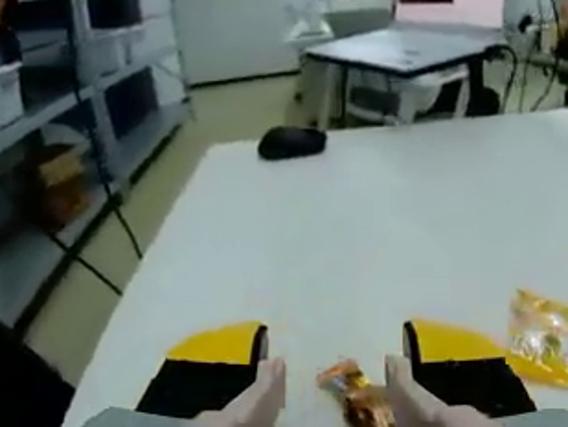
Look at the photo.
Q: Which is closer: the point at <567, 175>, the point at <271, 328>?
A) the point at <271, 328> B) the point at <567, 175>
A: A
Q: Depth reading at the point at <125, 96>?
A) 1.703 m B) 2.967 m C) 5.169 m
A: B
Q: Taking 1.2 m as the threshold, is the point at <541, 61> beyond it from the camera?
A) Yes B) No
A: A
Q: the depth at the point at <408, 57>?
A) 0.298 m B) 0.565 m
A: B
Q: which of the point at <443, 210> and the point at <361, 354> does the camera see from farther away
A) the point at <361, 354> B) the point at <443, 210>
A: B
Q: What is the distance between the point at <541, 61> and the point at <567, 175>, measured point to point?
A) 2.099 m B) 3.452 m
A: A
